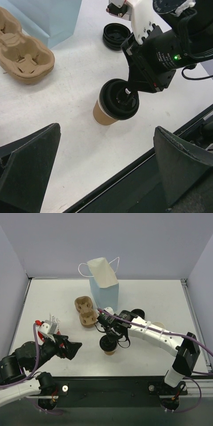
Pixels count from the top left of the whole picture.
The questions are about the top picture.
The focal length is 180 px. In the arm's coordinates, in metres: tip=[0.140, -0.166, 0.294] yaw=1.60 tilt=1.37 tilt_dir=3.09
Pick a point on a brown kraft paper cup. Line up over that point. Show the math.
Brown kraft paper cup: pixel (100, 116)
Where the gripper would land: (62, 169)
Gap right in the image: about 0.066 m
Gap up in the image: about 0.119 m
Image right, in the arm's axes = (cos(yaw), sin(yaw)) = (cos(1.60), sin(1.60)) = (-0.029, 1.000)
Image up, in the arm's axes = (-sin(yaw), cos(yaw)) = (-1.000, -0.029)
Move = gap right * image right + gap up * image up = 0.066 * (-0.029, 1.000) + 0.119 * (-1.000, -0.029) = (-0.121, 0.063) m
Goal = tip + move = (0.140, -0.166) + (-0.121, 0.063) = (0.019, -0.103) m
Distance to move = sqrt((-0.121)^2 + 0.063^2) = 0.136 m
Lined up before moving (within 0.02 m)? 0.136 >= 0.02, so no
